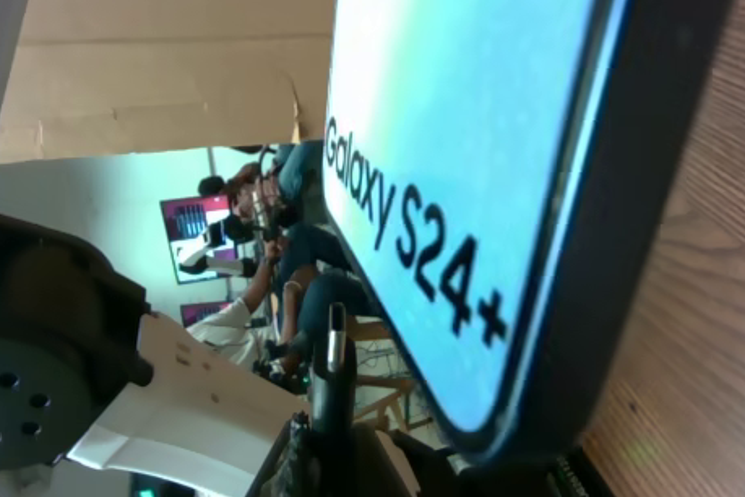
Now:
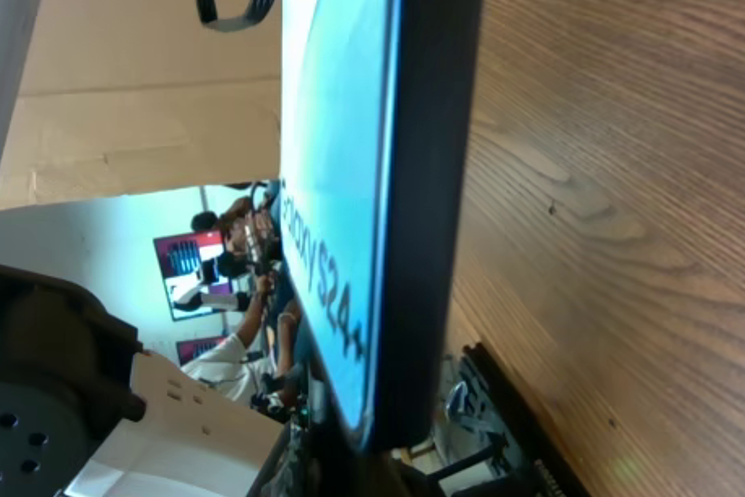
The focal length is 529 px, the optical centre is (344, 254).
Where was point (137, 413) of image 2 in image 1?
[144, 377]
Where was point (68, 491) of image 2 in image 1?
[71, 455]
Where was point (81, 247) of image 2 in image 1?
[89, 206]
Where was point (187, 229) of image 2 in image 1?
[194, 193]
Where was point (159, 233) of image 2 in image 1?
[166, 195]
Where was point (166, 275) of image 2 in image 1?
[172, 237]
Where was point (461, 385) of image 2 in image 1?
hidden
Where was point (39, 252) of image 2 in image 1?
[46, 209]
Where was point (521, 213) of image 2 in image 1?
hidden
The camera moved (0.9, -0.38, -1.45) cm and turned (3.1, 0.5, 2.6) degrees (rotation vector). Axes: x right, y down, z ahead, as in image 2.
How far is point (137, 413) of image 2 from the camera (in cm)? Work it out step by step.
Match in image 1: (144, 377)
Lens distortion: small
With the camera's turn undone = (144, 377) rotated by (-3.1, -0.5, -2.6) degrees = (142, 417)
Parallax in x = 142 − 137 = 5 px, too small to triangulate
Depth by eye ≈ 23.3 cm
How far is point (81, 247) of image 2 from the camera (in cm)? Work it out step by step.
Match in image 1: (89, 206)
Lens distortion: small
With the camera's turn undone = (89, 206) rotated by (-3.1, -0.5, -2.6) degrees = (83, 246)
Parallax in x = 83 − 81 = 2 px, too small to triangulate
Depth by eye ≈ 358.2 cm
